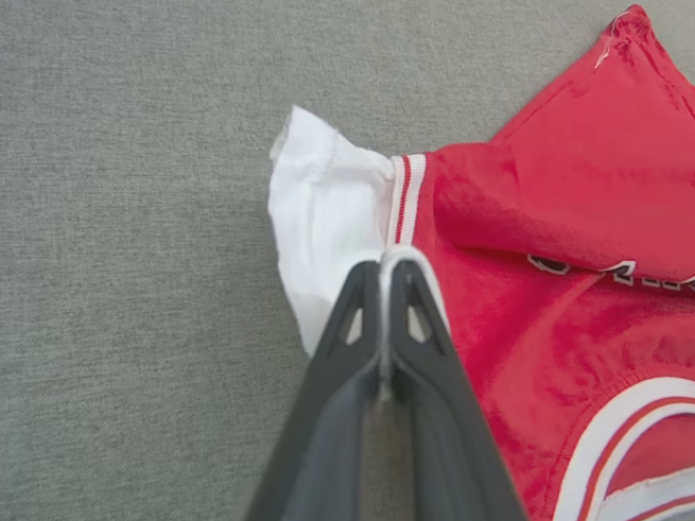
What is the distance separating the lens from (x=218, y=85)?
224 mm

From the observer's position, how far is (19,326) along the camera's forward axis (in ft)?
0.551

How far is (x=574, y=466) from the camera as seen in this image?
213 millimetres

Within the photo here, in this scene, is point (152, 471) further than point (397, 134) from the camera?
No

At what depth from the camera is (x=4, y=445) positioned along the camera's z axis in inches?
6.18

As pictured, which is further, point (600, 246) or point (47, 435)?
point (600, 246)

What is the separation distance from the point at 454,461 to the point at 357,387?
1.7cm

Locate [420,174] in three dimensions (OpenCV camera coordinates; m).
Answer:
(0.029, -0.034, 0.201)

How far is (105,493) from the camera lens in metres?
0.162

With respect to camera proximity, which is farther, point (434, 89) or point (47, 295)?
point (434, 89)

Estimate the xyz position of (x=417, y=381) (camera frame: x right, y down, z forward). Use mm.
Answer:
(10, 17, 75)

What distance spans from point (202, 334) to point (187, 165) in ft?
0.224

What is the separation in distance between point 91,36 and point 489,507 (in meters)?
0.233

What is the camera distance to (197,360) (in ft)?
0.599

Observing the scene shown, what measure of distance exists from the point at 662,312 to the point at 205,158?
224 millimetres

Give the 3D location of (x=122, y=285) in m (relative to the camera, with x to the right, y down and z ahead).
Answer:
(-0.078, 0.009, 0.182)

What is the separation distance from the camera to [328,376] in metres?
0.077

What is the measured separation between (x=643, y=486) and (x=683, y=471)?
2.7 cm

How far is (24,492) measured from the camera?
0.155 meters

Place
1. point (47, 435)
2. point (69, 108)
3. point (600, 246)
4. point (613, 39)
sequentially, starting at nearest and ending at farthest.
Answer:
point (47, 435) → point (69, 108) → point (600, 246) → point (613, 39)

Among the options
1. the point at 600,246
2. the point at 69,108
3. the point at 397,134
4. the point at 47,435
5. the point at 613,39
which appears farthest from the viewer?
the point at 613,39

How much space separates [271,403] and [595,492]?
14.0 centimetres

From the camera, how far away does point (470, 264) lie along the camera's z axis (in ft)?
0.733
